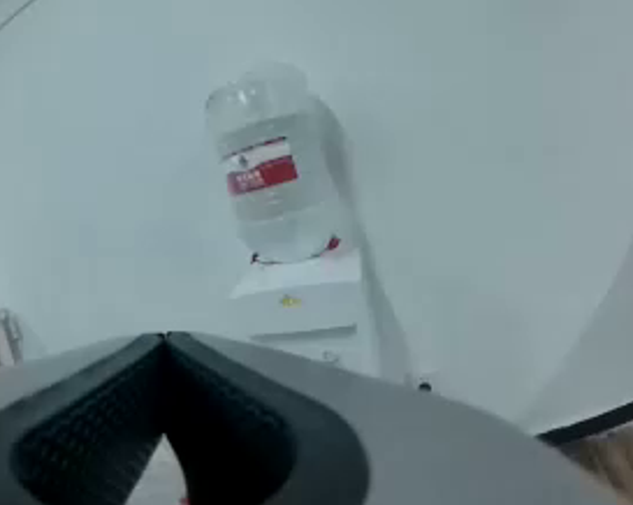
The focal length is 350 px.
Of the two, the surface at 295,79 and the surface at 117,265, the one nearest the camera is the surface at 295,79.
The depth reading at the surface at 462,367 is 1115 millimeters.
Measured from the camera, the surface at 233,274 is 1092 millimeters away.
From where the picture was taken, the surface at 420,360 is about 1118 millimeters away.
